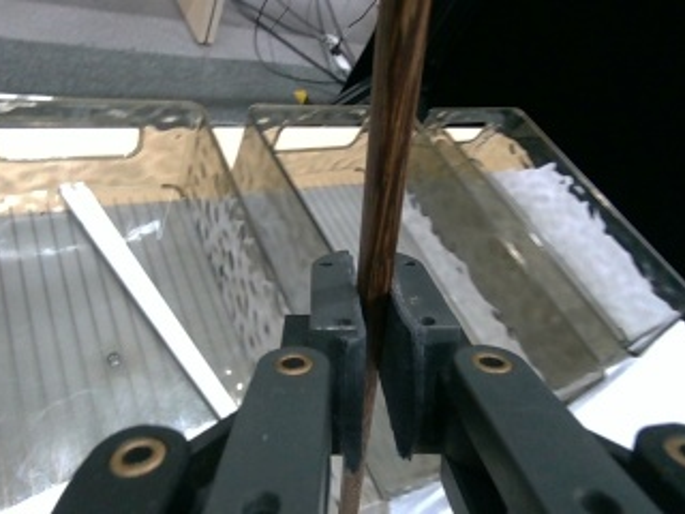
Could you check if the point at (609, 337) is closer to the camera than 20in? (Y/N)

Y

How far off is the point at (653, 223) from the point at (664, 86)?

approximately 11.9in

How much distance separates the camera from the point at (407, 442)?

approximately 3.2in

